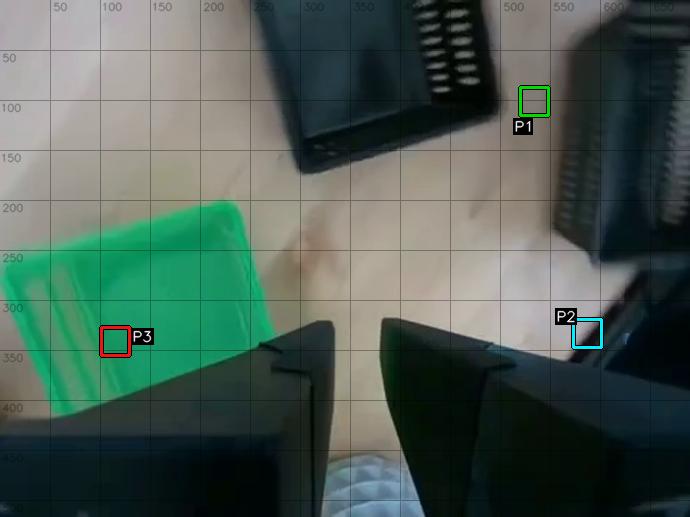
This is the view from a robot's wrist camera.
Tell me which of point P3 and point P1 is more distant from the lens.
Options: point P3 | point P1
point P1
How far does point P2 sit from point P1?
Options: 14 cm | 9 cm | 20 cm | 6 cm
20 cm
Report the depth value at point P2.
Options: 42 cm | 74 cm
42 cm
